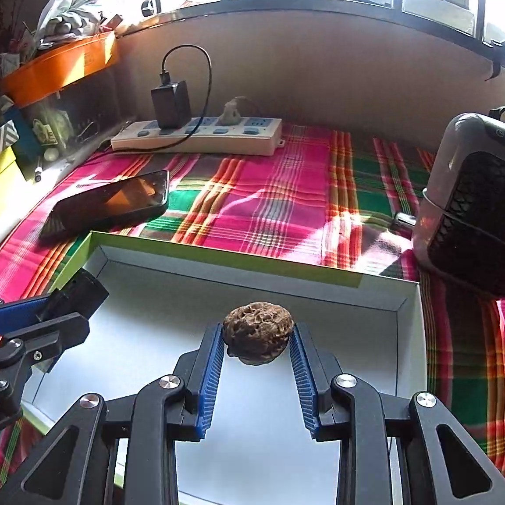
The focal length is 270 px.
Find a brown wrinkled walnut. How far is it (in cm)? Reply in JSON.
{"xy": [258, 336], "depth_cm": 10.2}
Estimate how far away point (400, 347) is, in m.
0.148
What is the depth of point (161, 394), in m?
0.072
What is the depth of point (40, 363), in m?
0.104
